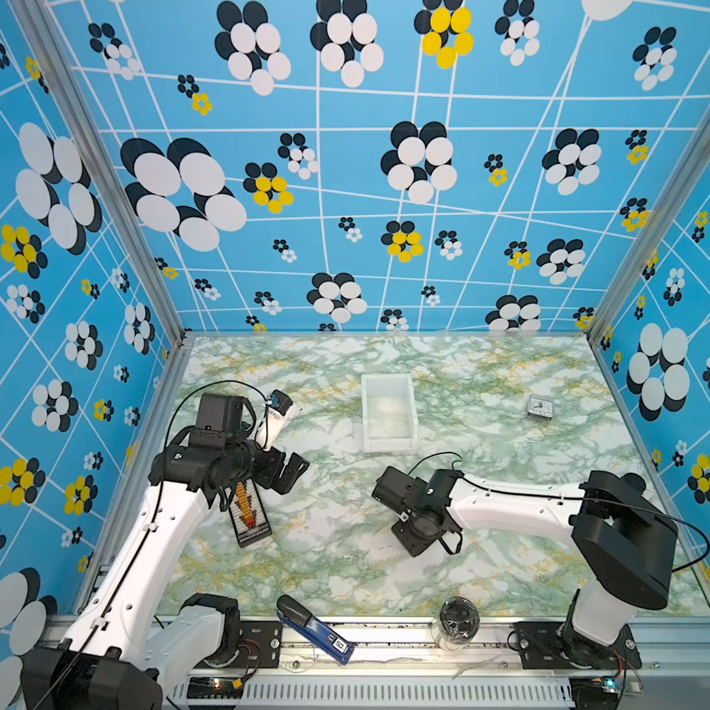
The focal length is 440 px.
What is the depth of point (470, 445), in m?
1.003
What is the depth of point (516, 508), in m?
0.531
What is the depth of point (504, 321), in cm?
123.7
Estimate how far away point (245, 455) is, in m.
0.652
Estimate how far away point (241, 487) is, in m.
0.918
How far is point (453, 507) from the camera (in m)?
0.593
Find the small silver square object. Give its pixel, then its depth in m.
(540, 406), 1.042 m
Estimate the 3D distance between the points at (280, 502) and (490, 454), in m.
0.481
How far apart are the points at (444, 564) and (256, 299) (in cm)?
80.1
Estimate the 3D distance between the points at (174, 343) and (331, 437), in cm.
57.7
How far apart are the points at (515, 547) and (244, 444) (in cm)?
57.1
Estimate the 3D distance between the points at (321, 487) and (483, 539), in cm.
34.8
